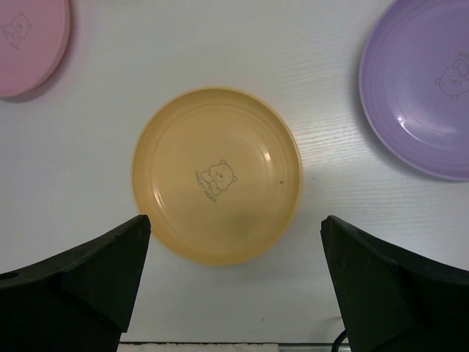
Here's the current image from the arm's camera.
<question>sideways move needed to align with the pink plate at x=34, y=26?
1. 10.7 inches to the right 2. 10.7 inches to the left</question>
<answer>2.</answer>
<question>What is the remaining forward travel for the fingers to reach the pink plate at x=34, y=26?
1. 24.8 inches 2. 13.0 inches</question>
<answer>2.</answer>
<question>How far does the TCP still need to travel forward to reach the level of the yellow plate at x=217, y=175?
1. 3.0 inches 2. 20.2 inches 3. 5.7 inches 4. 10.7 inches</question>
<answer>3.</answer>
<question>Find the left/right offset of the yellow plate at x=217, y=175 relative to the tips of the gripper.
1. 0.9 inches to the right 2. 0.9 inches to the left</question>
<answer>2.</answer>
